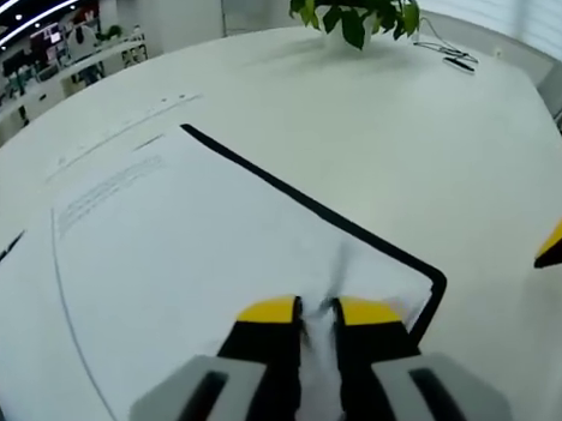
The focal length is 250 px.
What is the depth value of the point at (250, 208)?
17 cm
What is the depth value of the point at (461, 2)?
105 cm
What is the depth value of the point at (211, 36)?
229 cm
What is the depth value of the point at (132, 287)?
13 cm
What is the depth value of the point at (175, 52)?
75 cm
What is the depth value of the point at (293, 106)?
31 cm
